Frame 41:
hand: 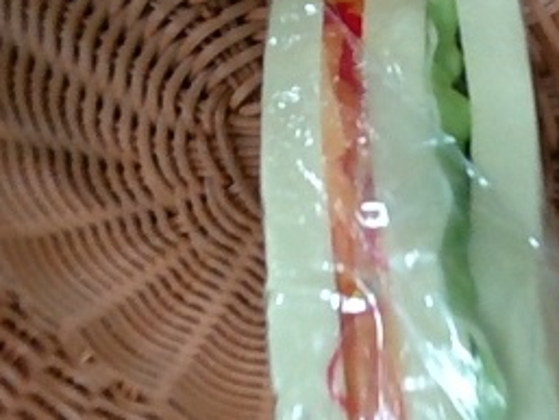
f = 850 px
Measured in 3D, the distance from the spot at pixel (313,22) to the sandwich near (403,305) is 5.5 centimeters.
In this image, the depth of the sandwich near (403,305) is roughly 13.7 centimeters.
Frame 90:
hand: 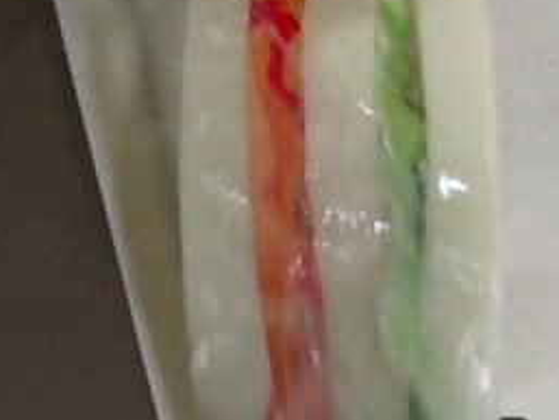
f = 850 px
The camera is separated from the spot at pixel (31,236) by 18.4 centimeters.
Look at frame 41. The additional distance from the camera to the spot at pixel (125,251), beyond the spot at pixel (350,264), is 10.1 centimeters.
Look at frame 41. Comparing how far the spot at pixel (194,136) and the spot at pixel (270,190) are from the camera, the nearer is the spot at pixel (270,190).
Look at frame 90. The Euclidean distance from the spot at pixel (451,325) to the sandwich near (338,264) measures 1.7 centimeters.
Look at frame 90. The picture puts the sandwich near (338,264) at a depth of 11.3 centimeters.
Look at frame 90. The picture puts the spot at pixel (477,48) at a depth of 11.7 centimeters.
